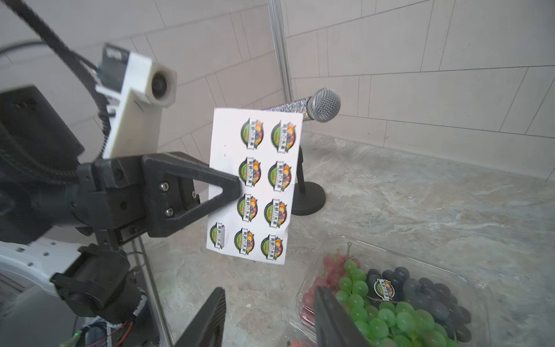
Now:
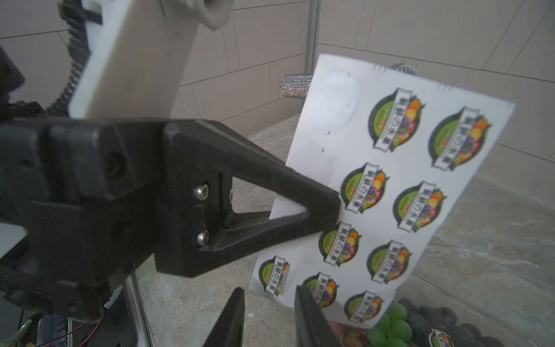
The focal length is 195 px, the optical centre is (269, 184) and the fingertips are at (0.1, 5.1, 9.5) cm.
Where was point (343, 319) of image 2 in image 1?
[263, 258]
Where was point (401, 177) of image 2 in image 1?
[266, 161]
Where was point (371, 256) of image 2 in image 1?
[265, 211]
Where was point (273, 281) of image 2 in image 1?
[218, 239]
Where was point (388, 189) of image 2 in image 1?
[262, 169]
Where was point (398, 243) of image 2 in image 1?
[277, 200]
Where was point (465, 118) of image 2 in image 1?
[283, 125]
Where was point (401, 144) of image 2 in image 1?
[259, 144]
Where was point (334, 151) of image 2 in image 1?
[230, 154]
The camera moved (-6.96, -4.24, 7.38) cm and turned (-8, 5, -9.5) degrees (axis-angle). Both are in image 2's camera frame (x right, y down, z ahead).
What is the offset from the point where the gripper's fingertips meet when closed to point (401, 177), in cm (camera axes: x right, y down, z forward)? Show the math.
Same point in image 1: (266, 161)
Lens distortion: small
With the camera's turn undone = (266, 161) rotated by (8, -5, 9.5) degrees = (255, 131)
Disparity in x = 255 - 401 = -146 px
Pixels from centre = 255 - 269 = -14 px
Depth = (focal length * move right - pixels from centre * move ahead) / disparity = (195 * (-6.96) - (-14) * 7.38) / (-146) = (-1357.2 - (-103.32)) / (-146) = -1253.88 / (-146) = 8.6 cm
Right of the camera = (x - centre x) * depth / focal length = (401 - 269) * 8.6 / 195 = 5.8 cm
Down from the camera = (y - centre y) * depth / focal length = (177 - 184) * 8.6 / 195 = -0.3 cm
From the fingertips = (right, down, depth) - fingertips = (5.8, -0.3, 8.6) - (0.1, 5.1, 9.5) = (5.7, -5.4, -0.9) cm
Between the fingers? no
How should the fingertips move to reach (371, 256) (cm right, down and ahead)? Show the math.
Same point in image 1: (265, 211)
Lens distortion: small
With the camera's turn undone = (265, 211) rotated by (8, -5, 9.5) degrees = (246, 181)
Disparity in x = 246 - 371 = -125 px
Pixels from centre = 246 - 269 = -23 px
Depth = (focal length * move right - pixels from centre * move ahead) / disparity = (195 * (-6.96) - (-23) * 7.38) / (-125) = (-1357.2 - (-169.74)) / (-125) = -1187.46 / (-125) = 9.5 cm
Right of the camera: about 5.0 cm
Down from the camera: about 3.3 cm
From the fingertips = (right, down, depth) - fingertips = (5.0, 3.3, 9.5) - (0.1, 5.1, 9.5) = (4.9, -1.8, 0.0) cm
Between the fingers? maybe
